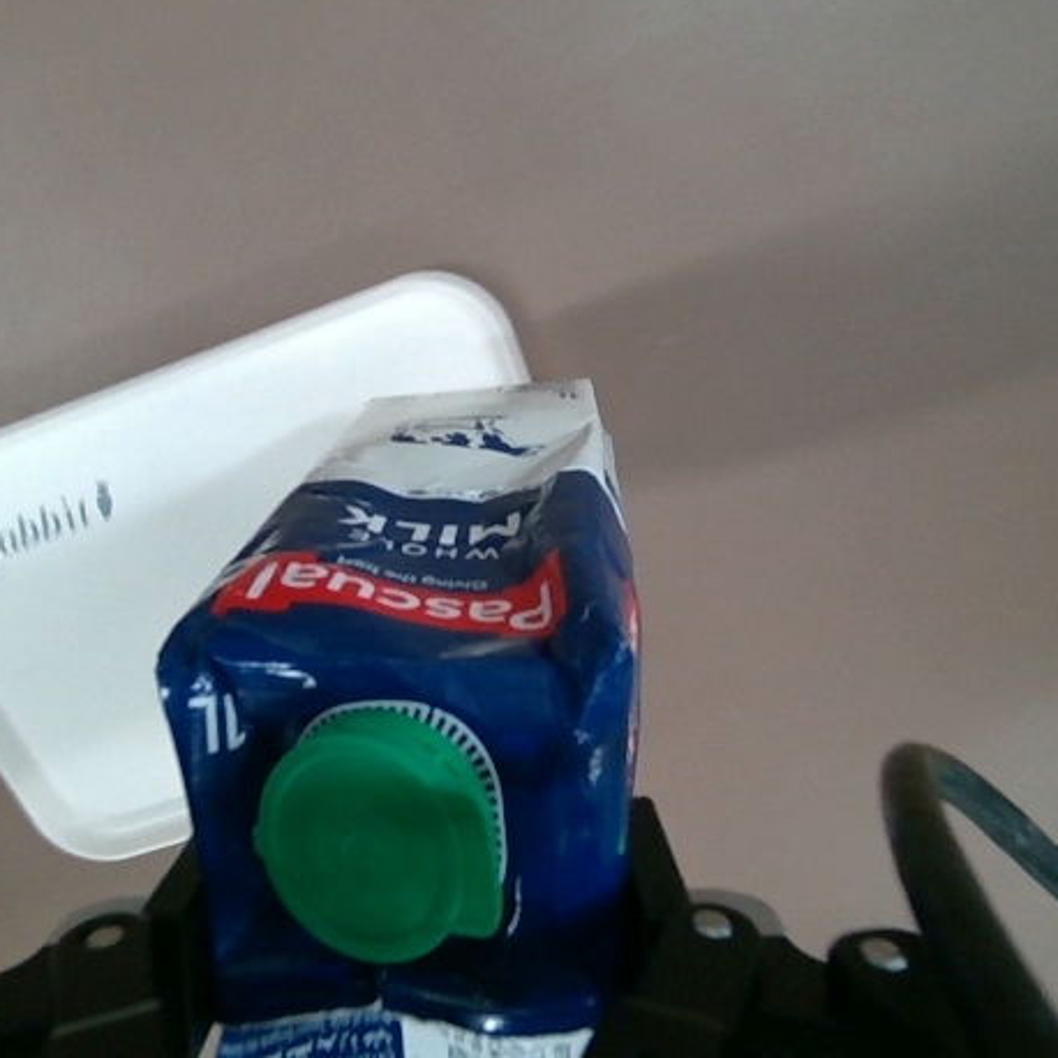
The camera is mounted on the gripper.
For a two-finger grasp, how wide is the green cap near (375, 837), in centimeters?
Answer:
About 3 centimeters
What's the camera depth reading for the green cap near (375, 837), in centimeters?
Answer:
About 11 centimeters
